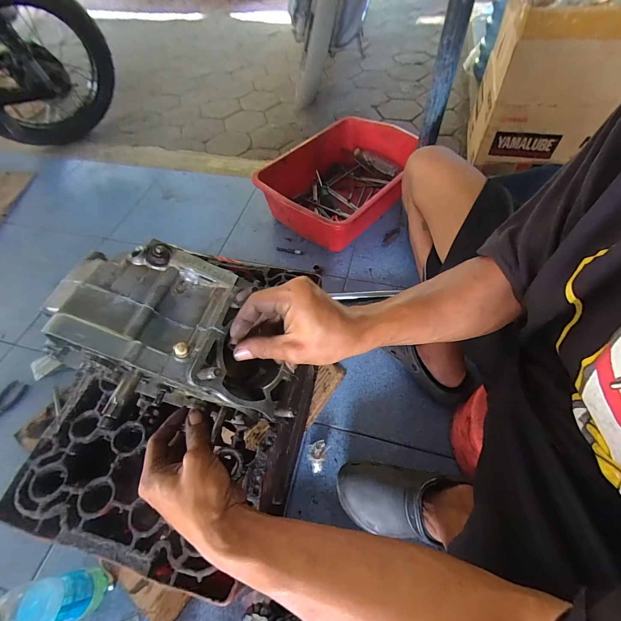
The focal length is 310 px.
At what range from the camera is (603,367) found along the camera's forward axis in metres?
0.23

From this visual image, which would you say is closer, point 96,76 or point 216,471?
point 216,471

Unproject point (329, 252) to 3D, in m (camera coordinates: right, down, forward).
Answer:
(0.058, -0.170, 0.914)

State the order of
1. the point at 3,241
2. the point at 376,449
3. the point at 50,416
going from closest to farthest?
the point at 376,449, the point at 50,416, the point at 3,241

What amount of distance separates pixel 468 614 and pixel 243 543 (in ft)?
0.54

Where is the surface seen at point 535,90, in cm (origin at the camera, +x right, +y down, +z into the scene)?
(56.9, -55.6, 77.9)

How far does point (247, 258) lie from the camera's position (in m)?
0.92

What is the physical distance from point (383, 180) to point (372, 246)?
0.30 metres

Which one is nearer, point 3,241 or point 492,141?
point 492,141

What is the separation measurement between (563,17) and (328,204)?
2.222ft

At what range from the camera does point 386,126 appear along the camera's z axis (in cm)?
101.9

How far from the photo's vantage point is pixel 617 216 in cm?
21.1

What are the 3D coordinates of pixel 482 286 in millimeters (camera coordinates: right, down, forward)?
(181, -25, 325)

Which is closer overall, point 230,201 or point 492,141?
point 492,141

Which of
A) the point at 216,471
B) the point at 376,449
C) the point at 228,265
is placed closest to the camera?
the point at 216,471

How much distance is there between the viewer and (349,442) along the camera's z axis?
63.1 cm

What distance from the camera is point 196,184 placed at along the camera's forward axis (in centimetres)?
113.3

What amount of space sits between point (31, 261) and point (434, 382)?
47.06 inches

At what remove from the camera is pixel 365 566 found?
234mm

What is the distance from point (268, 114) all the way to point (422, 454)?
62.10 inches

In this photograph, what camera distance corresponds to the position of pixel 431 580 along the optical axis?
22.6 cm

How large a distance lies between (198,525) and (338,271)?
28.36 inches

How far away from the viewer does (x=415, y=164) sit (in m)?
0.56
